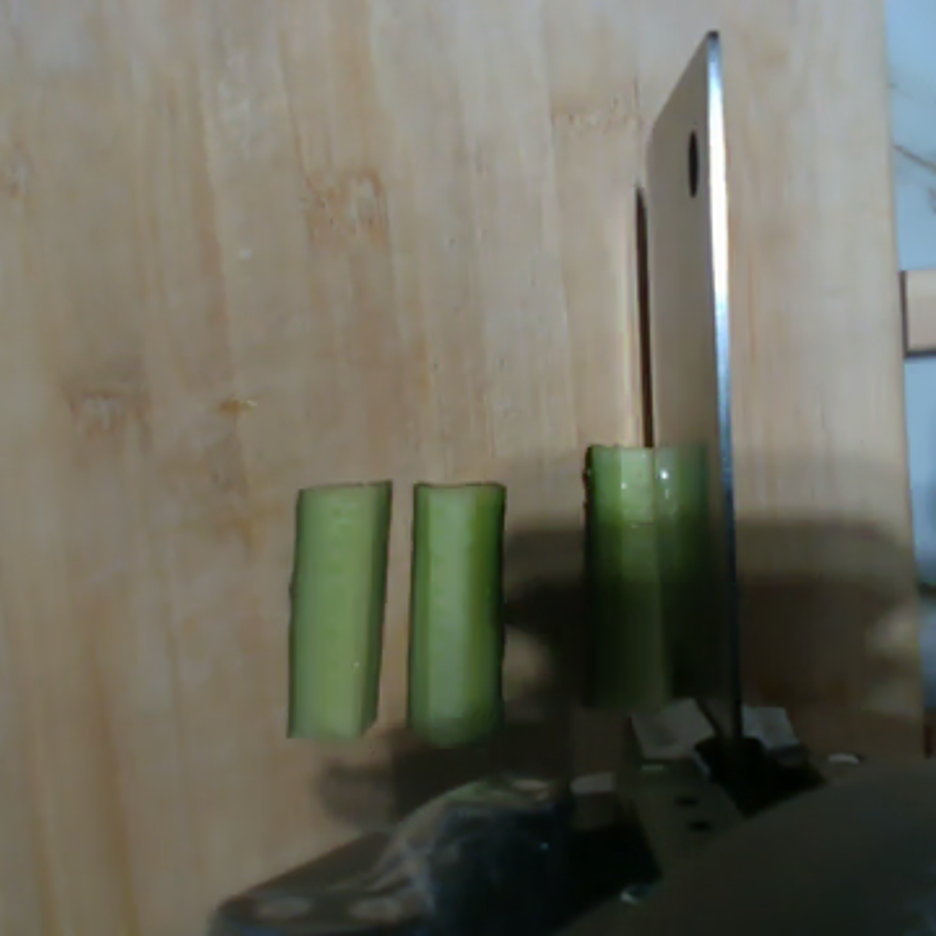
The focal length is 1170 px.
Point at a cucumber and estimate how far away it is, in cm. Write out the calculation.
Pixel: (339, 583)
Opposite edges: (330, 740), (344, 486)
Apparent span = sqrt((344 - 330)**2 + (740 - 486)**2) = 254 px
Actual span ~ 6.0 cm
Depth = focal length * actual span / apparent span = 1170 * 6.0 / 254 = 27.6 cm
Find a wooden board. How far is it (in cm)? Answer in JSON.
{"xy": [258, 211], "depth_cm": 27.4}
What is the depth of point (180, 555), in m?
0.28
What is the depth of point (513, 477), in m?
0.28
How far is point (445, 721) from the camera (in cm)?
27.5
